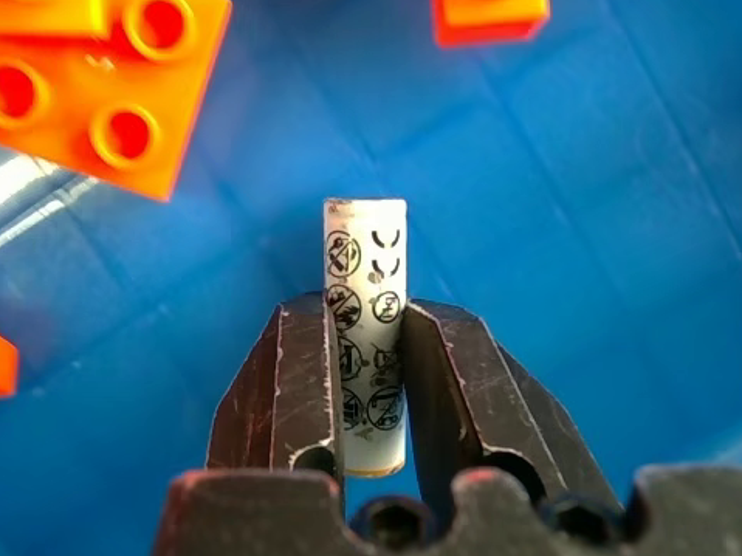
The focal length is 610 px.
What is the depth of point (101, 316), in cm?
11.5
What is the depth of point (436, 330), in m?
0.091
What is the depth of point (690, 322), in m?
0.123
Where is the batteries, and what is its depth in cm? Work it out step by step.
Pixel: (366, 279)
Endpoints: (366, 200), (366, 477)
Apparent size = 477 - 200 = 277 px
Real size ≈ 4.9 cm
Distance from the camera = focal length × real size / apparent size = 610 × 4.9 / 277 = 10.8 cm
